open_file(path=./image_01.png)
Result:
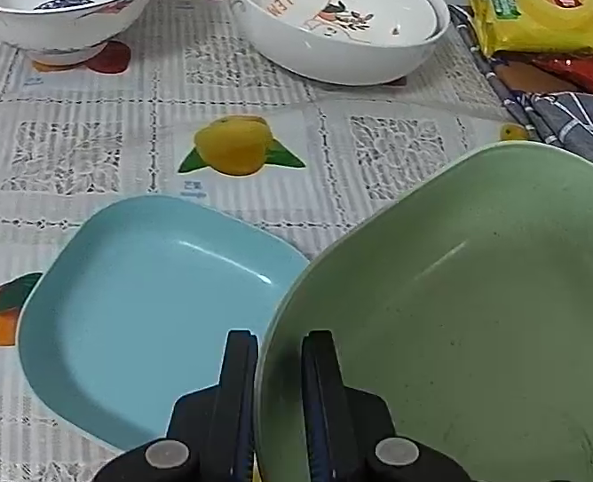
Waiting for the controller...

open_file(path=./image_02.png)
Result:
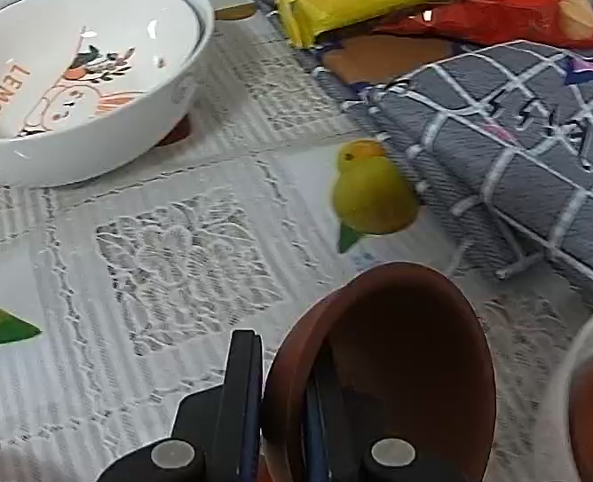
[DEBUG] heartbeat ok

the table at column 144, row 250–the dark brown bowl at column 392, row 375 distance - 17.5 centimetres
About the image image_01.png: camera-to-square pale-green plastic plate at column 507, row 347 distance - 15.1 centimetres
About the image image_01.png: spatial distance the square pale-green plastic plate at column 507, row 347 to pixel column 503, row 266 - 2.5 centimetres
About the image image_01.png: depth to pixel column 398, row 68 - 41.0 centimetres
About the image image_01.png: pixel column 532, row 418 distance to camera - 14.4 centimetres
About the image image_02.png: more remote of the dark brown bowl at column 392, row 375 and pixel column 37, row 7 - Pixel column 37, row 7
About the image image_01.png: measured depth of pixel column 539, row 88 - 50.4 centimetres
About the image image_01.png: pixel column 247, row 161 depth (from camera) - 36.6 centimetres
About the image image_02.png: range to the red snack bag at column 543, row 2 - 36.7 centimetres
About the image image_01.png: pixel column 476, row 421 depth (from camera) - 14.1 centimetres
